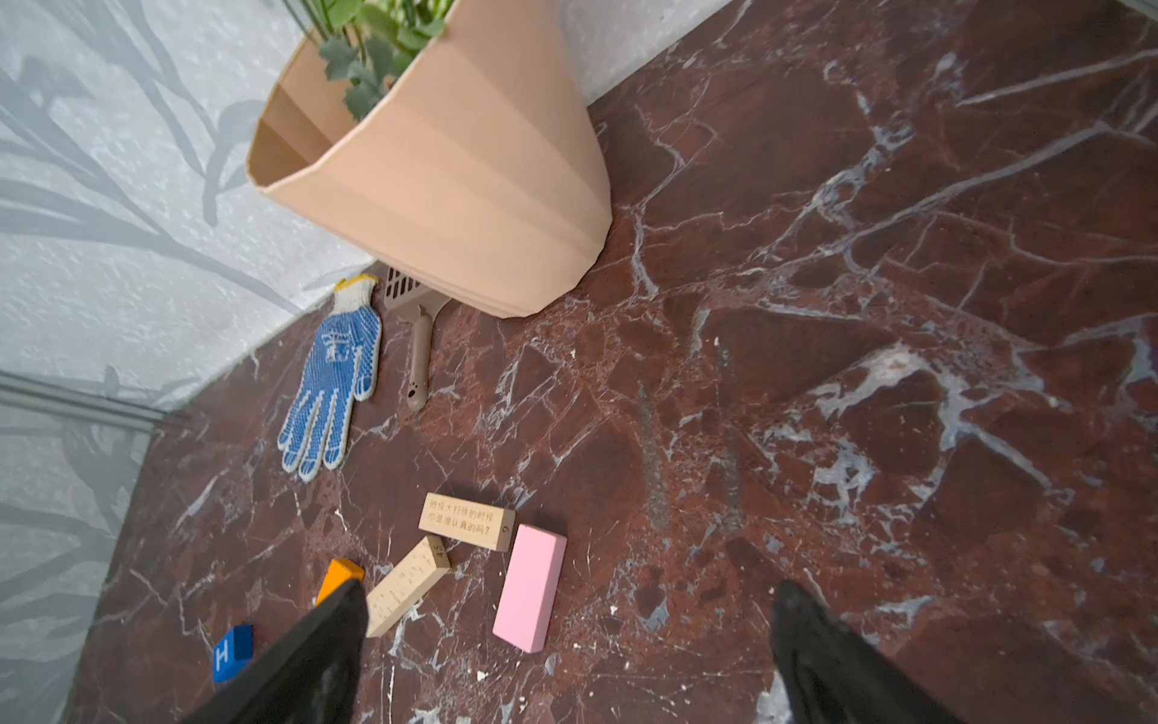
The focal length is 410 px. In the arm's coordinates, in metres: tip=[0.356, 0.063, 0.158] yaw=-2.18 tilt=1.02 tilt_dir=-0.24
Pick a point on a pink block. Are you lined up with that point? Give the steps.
Pink block: at (537, 554)
Where the gripper would land if it went straight down: (708, 585)
Offset right in the image ≈ -0.096 m
Offset up in the image ≈ 0.016 m
Image right, in the arm's axes = (cos(yaw), sin(yaw)) = (cos(-2.18), sin(-2.18)) = (-0.572, -0.820)
Image up, in the arm's axes = (-sin(yaw), cos(yaw)) = (0.820, -0.572)
Move = offset right × image right + offset up × image up = -0.096 × (-0.572, -0.820) + 0.016 × (0.820, -0.572) = (0.068, 0.070) m
New position = tip + move = (0.356, 0.063) + (0.068, 0.070) = (0.424, 0.133) m
Distance to move = √(0.068² + 0.070²) = 0.098 m
Lined up (within 0.02 m)? 0.098 ≥ 0.02, so no
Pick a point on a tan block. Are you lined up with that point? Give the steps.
Tan block: at (476, 523)
Where the gripper would land if it went straight down: (708, 585)
Offset right in the image ≈ -0.146 m
Offset up in the image ≈ 0.035 m
Image right, in the arm's axes = (cos(yaw), sin(yaw)) = (cos(-2.18), sin(-2.18)) = (-0.572, -0.820)
Image up, in the arm's axes = (-sin(yaw), cos(yaw)) = (0.820, -0.572)
Move = offset right × image right + offset up × image up = -0.146 × (-0.572, -0.820) + 0.035 × (0.820, -0.572) = (0.112, 0.100) m
New position = tip + move = (0.356, 0.063) + (0.112, 0.100) = (0.468, 0.163) m
Distance to move = √(0.112² + 0.100²) = 0.150 m
Lined up (within 0.02 m)? 0.150 ≥ 0.02, so no
